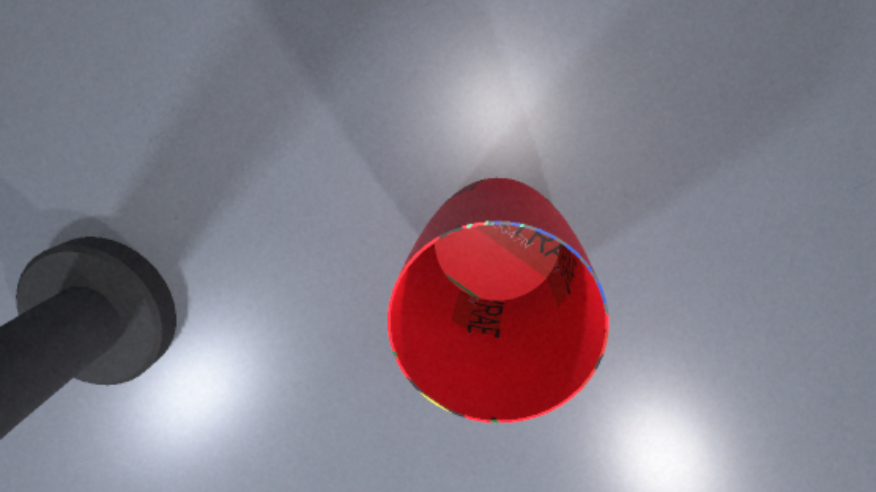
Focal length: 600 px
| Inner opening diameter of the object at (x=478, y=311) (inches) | 3.1 |
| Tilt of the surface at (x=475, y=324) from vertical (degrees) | 5 |
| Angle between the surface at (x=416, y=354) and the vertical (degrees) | 0 |
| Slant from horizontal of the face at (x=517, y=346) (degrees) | 87 |
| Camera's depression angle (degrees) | 72 |
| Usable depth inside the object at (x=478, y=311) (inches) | 4.3 |
